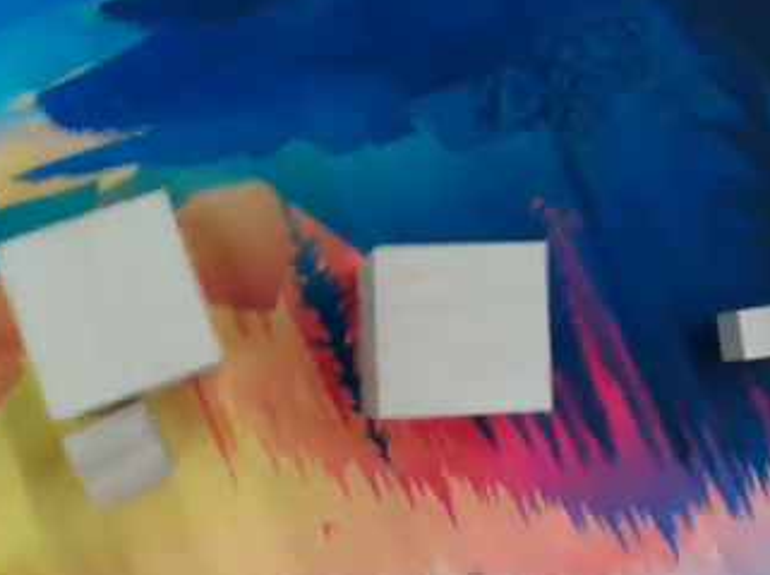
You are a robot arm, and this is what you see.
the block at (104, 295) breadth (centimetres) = 6
